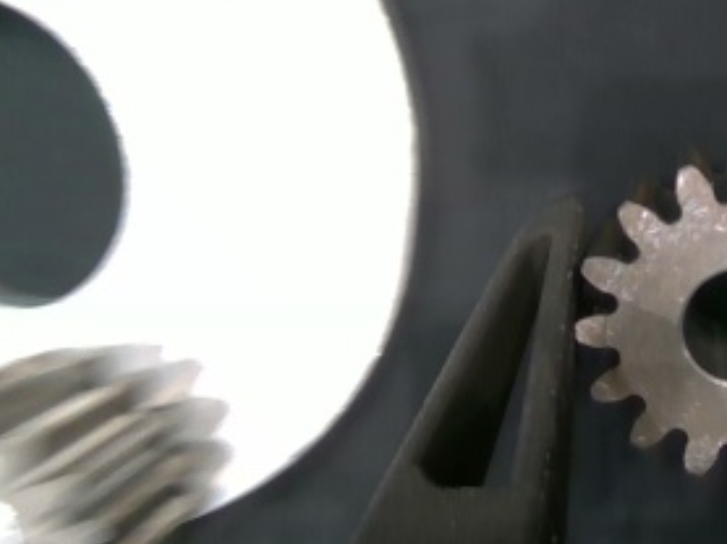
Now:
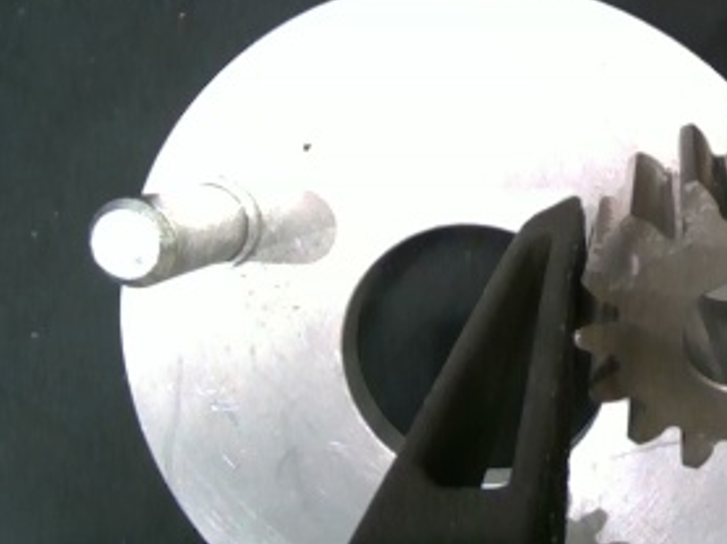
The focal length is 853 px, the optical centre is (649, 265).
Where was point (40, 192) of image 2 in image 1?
out of view
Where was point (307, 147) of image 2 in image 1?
out of view
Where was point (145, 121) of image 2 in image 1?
out of view
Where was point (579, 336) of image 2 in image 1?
on the gripper
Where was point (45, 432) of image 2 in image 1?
out of view
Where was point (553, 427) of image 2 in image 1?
on the gripper
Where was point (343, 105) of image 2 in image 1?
out of view
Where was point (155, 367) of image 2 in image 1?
out of view
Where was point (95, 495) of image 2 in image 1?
out of view
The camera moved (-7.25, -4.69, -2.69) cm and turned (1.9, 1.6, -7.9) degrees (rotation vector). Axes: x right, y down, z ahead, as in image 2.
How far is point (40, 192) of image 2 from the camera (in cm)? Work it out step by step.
Match in image 1: out of view, so can't triangulate
Estimated depth ~ 16.7 cm
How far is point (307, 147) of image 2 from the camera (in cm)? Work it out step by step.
Match in image 1: out of view, so can't triangulate
Estimated depth ~ 15.6 cm
